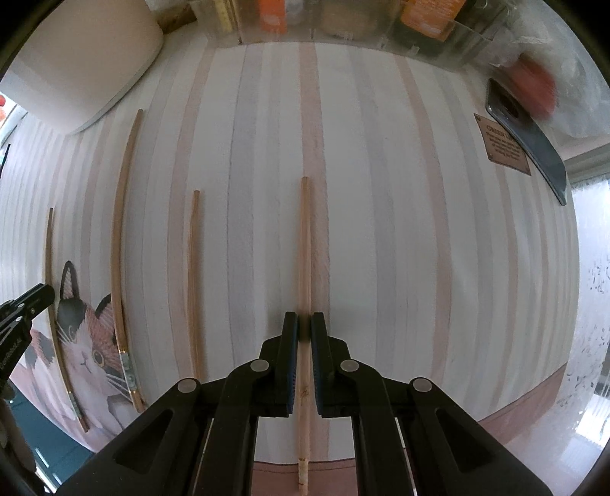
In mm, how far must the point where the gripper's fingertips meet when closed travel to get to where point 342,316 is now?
20

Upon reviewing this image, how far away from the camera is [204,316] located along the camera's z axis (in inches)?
4.82

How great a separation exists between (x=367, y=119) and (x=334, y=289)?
0.12m

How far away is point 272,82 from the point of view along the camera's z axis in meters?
0.14

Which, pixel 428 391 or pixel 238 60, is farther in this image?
pixel 238 60

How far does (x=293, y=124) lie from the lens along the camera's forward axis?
0.14m

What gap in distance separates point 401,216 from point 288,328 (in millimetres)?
96

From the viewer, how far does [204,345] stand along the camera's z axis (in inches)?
4.80

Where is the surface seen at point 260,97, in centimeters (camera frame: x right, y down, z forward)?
(-3.5, -11.5, 13.8)

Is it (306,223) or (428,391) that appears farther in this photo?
(306,223)

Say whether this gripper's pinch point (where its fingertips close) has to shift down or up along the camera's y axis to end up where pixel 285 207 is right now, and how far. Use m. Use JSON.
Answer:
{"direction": "up", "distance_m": 0.066}

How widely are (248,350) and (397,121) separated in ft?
0.59

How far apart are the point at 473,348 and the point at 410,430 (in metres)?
0.12

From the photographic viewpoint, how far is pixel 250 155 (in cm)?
13.7

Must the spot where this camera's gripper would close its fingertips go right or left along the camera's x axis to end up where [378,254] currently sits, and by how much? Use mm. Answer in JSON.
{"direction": "right", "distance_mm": 40}

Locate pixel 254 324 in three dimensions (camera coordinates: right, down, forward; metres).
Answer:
(-0.030, 0.037, 0.124)

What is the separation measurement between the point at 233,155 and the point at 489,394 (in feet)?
0.90

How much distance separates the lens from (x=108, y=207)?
125 millimetres

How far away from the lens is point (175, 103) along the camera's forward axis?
0.447ft

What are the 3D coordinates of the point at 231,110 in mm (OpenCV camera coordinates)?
(-55, -104, 137)

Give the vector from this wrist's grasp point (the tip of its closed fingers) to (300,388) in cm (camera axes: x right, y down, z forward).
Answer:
(-0.6, 3.7, -1.1)

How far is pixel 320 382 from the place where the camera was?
0.227ft

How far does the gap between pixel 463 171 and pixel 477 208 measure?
3.0 centimetres

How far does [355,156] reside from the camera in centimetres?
13.9
